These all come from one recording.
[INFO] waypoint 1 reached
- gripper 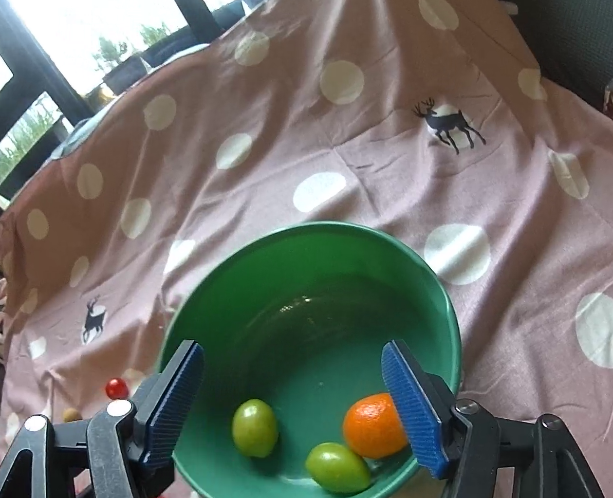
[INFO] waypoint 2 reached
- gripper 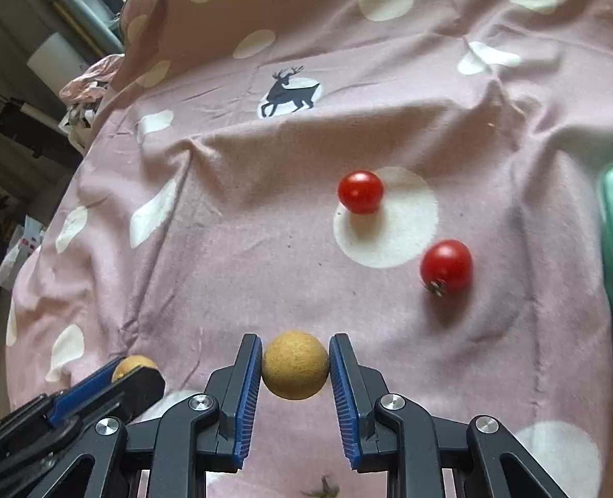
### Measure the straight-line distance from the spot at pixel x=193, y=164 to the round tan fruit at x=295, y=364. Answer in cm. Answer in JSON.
{"value_cm": 20.8}

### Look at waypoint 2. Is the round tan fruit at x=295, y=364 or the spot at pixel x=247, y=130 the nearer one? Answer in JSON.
{"value": "round tan fruit at x=295, y=364"}

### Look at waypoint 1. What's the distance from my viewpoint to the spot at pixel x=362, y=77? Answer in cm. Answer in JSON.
{"value_cm": 41.0}

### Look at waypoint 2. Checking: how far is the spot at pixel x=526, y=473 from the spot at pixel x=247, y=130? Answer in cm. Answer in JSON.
{"value_cm": 26.3}

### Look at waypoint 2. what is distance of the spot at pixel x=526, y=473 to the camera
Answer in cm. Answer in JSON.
{"value_cm": 4.6}

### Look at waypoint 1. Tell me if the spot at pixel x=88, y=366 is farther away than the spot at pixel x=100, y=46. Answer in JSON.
{"value": false}

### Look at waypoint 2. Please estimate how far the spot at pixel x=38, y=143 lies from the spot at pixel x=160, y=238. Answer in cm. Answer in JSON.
{"value_cm": 126.9}

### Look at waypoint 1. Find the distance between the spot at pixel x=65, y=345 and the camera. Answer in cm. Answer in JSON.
{"value_cm": 40.2}

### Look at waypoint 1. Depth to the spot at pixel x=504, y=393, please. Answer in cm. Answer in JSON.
{"value_cm": 17.8}

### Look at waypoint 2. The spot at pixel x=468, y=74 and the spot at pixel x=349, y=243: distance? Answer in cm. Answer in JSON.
{"value_cm": 18.0}

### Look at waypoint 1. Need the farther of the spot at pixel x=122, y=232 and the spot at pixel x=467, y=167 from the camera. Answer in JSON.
{"value": "spot at pixel x=122, y=232"}

